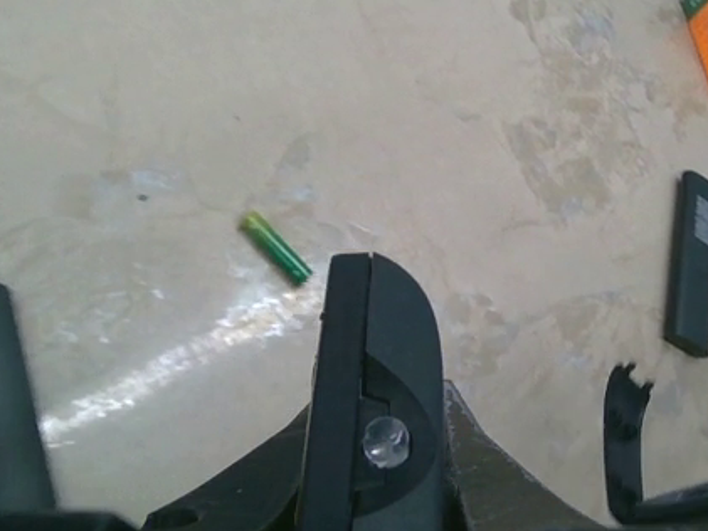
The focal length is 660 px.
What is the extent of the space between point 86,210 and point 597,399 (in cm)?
30.4

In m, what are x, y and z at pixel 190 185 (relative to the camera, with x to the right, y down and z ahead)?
(-0.079, -0.039, 0.332)

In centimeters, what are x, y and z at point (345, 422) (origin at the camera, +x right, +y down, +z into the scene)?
(-0.1, 1.5, 6.4)

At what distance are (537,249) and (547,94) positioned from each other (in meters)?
0.131

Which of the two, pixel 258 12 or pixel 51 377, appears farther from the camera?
pixel 258 12

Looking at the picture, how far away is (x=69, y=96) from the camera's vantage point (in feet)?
1.058

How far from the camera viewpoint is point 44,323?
0.284m

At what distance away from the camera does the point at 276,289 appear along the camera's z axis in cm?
33.1

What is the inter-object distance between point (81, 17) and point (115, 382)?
7.16 inches

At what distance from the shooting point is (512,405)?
365 mm

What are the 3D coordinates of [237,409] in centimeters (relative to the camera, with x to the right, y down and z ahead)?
(-5.2, 6.5, 30.3)

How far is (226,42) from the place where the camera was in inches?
14.56

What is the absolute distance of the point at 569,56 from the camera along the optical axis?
49.8 centimetres

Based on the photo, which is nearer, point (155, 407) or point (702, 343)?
point (155, 407)

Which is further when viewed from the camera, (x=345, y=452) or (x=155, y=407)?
(x=155, y=407)

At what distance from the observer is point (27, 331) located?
28.1cm

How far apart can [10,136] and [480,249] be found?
247 mm

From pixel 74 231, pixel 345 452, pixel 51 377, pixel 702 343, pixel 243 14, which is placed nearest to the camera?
pixel 345 452

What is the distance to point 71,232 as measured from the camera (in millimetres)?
301

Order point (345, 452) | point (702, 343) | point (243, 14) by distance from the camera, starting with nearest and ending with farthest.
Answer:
point (345, 452), point (243, 14), point (702, 343)

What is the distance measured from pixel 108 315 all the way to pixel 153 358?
0.088 ft

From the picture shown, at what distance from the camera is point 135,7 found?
1.162 ft

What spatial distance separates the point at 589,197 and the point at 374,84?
0.173 meters
